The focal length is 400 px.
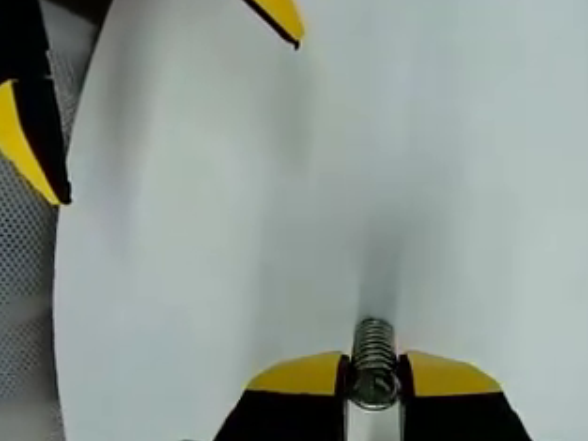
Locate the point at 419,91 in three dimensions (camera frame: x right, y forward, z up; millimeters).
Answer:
(53, 158, 56)

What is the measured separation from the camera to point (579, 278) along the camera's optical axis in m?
0.140

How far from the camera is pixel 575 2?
0.144 meters

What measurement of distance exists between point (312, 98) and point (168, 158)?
0.073m

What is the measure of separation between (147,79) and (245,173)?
76 millimetres

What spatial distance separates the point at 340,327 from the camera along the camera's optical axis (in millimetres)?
160

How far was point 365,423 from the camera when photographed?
15.5 cm

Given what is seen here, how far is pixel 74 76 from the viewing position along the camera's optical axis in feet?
0.640

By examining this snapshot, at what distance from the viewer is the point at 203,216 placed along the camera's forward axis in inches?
6.84

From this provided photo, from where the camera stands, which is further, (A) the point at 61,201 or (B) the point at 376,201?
(B) the point at 376,201

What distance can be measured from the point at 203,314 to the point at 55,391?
5.08 inches

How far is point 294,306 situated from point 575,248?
125 millimetres

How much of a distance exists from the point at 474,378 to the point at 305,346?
0.287 ft

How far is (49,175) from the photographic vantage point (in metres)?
0.121

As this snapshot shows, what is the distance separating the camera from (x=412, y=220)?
15.6 centimetres

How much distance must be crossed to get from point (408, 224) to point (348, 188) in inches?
1.13

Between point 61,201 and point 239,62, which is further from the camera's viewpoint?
point 239,62

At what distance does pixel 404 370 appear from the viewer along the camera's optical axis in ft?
0.329

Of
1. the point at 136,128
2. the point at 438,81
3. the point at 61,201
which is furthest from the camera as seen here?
the point at 136,128

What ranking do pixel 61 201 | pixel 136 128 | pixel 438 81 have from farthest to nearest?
pixel 136 128 > pixel 438 81 > pixel 61 201

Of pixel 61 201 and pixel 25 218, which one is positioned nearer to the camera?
pixel 61 201

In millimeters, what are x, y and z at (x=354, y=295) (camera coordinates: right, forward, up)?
(24, 159, -31)

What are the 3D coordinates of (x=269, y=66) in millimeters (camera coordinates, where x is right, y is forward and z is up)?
(-13, 172, 70)
